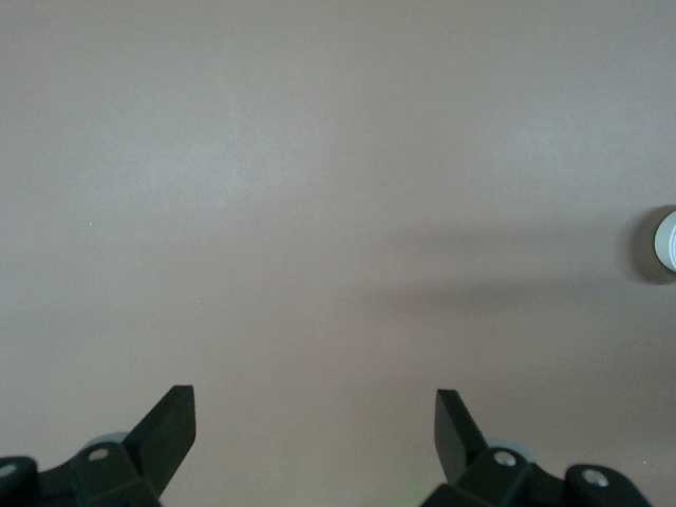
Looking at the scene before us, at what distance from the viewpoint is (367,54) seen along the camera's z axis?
0.58 metres

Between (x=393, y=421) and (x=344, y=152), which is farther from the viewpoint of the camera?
(x=393, y=421)

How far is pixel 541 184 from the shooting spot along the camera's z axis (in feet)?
1.98

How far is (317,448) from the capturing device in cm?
66.2

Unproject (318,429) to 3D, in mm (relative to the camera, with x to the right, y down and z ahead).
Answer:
(-37, 276, 658)

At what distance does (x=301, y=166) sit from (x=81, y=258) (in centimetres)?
36.6

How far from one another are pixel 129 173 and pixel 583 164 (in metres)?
0.67

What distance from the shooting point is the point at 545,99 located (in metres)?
0.59

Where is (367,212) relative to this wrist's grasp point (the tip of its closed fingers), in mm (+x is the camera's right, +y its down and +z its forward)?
(49, -130, 447)

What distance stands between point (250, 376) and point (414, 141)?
1.443 feet

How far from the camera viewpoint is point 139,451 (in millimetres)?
116

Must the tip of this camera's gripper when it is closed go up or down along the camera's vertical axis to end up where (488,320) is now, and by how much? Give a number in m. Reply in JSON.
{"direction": "down", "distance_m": 0.034}

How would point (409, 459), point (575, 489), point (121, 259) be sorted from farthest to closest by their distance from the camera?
point (409, 459) > point (121, 259) > point (575, 489)

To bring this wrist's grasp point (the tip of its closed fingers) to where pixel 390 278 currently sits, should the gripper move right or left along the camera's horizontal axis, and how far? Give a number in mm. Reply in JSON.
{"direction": "right", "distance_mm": 85}

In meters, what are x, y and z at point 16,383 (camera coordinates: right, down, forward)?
(-0.520, 0.202, 0.650)

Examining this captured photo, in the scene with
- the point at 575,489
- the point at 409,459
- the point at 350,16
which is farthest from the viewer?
the point at 409,459

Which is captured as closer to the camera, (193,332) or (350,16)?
(350,16)

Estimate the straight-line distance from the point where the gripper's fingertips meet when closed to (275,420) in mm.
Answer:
540

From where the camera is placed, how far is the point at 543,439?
65.7 cm

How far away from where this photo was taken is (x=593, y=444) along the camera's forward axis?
0.66m

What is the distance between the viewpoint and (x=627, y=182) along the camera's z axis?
0.60 m

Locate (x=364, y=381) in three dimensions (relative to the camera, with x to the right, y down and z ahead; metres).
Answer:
(0.037, 0.196, 0.646)

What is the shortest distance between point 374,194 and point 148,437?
1.711ft

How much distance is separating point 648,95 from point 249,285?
0.65 meters

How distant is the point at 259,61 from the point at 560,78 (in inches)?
17.01

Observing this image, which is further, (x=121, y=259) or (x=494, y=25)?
(x=121, y=259)

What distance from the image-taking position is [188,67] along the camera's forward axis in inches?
22.94
